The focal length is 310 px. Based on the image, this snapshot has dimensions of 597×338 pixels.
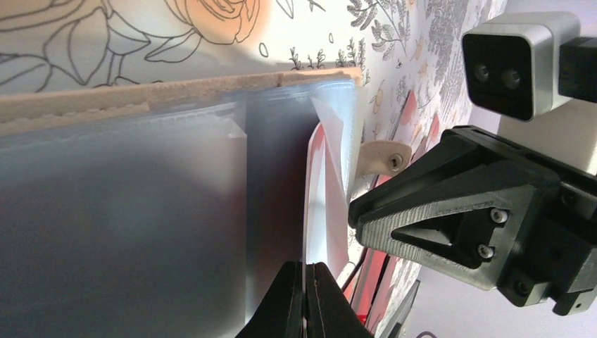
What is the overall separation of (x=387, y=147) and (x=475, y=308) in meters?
0.758

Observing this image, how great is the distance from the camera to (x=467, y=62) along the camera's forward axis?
6.18 inches

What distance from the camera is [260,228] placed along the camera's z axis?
0.334ft

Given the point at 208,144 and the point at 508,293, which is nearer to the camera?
the point at 208,144

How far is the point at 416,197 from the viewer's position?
14.5cm

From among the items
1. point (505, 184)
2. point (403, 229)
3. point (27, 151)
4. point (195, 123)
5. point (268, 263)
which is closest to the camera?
point (27, 151)

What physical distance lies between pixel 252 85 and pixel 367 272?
207mm

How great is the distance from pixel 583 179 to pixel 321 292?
137 mm

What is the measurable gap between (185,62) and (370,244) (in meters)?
0.120

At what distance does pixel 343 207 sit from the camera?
140mm

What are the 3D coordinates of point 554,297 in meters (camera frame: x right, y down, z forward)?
(0.119, 0.060, 0.141)

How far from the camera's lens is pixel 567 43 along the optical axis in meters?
0.119

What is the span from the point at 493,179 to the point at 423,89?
5.12 inches

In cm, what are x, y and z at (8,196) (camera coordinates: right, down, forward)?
(-4.4, 0.4, 4.6)

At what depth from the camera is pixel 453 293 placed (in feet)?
2.476

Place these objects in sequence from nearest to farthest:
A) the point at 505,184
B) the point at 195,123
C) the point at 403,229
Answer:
the point at 195,123, the point at 505,184, the point at 403,229

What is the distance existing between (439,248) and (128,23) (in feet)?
0.535

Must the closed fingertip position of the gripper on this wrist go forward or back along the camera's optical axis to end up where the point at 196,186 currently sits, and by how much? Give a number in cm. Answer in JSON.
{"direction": "back", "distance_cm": 2.0}

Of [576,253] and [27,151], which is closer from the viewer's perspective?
[27,151]

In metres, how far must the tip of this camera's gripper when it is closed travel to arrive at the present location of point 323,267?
0.013

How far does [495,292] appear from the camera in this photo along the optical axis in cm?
70.6

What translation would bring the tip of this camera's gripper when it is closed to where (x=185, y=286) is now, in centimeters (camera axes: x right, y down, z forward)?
(-3.2, -0.3, -1.5)

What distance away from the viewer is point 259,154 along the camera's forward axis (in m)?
0.092

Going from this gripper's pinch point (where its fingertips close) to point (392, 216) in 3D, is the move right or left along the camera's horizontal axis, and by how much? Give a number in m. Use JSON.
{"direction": "right", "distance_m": 0.042}

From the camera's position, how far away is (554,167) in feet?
0.472

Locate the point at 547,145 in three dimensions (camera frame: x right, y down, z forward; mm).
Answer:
(124, -11, 150)

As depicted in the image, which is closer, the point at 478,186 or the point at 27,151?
the point at 27,151
